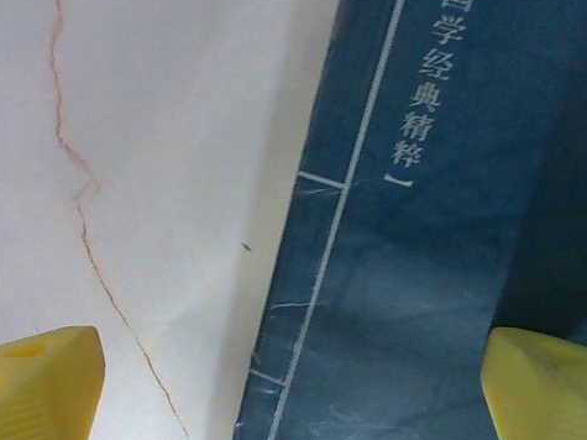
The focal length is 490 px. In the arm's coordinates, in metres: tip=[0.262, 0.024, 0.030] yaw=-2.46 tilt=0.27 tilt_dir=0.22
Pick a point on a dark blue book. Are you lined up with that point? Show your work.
Dark blue book: at (488, 192)
Spot straight below the gripper: (305, 324)
Error right in the picture ≈ 0.032 m
Error up in the picture ≈ 0.033 m
Picture right, in the arm's axes = (cos(yaw), sin(yaw)) = (cos(-2.46), sin(-2.46)) = (-0.777, -0.630)
Picture up, in the arm's axes = (-sin(yaw), cos(yaw)) = (0.630, -0.777)
Move = error right · picture right + error up · picture up = 0.032 · (-0.777, -0.630) + 0.033 · (0.630, -0.777) = (-0.004, -0.046) m
Goal = tip + move = (0.262, 0.024) + (-0.004, -0.046) = (0.258, -0.022) m
Length of the move = √((-0.004)² + (-0.046)²) = 0.046 m
Lined up (within 0.02 m)? 0.046 ≥ 0.02, so no
